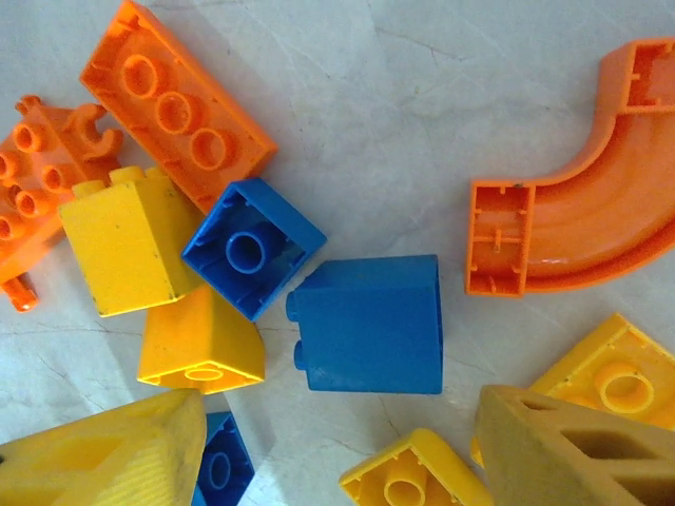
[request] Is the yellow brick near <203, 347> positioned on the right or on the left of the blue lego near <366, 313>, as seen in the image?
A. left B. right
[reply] A. left
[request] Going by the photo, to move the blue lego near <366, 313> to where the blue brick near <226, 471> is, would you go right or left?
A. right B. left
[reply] B. left
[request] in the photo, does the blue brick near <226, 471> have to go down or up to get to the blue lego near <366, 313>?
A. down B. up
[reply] B. up
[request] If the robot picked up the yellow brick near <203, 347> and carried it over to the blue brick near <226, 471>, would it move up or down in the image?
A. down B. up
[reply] A. down
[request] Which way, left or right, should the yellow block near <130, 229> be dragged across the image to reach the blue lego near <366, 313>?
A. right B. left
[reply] A. right
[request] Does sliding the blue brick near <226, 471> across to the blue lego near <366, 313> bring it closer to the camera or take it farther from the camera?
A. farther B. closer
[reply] B. closer
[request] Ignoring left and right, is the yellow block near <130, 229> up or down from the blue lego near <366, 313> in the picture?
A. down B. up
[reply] B. up
